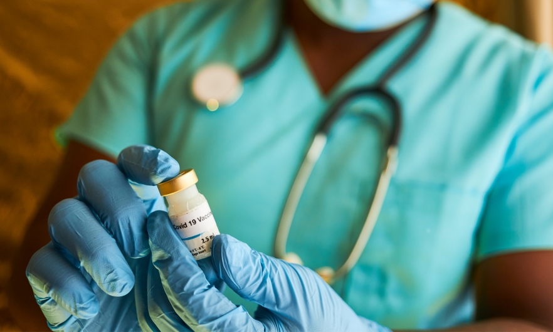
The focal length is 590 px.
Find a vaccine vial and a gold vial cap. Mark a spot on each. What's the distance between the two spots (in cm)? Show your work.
Vaccine vial: at (190, 213), depth: about 30.0 cm
Gold vial cap: at (178, 182), depth: about 29.7 cm
Difference across the image: about 1.7 cm
Depth difference = 30.0 - 29.7 = 0.3 cm
Straight-line distance = sqrt(difference across the image^2 + depth difference^2) = sqrt(1.7^2 + 0.3^2) = 1.7 cm
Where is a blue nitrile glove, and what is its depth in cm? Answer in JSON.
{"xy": [251, 282], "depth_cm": 30.8}
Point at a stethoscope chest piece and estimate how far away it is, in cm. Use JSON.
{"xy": [217, 86], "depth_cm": 47.4}
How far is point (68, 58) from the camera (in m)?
0.624
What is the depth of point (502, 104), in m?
0.432
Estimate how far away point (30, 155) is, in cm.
59.3
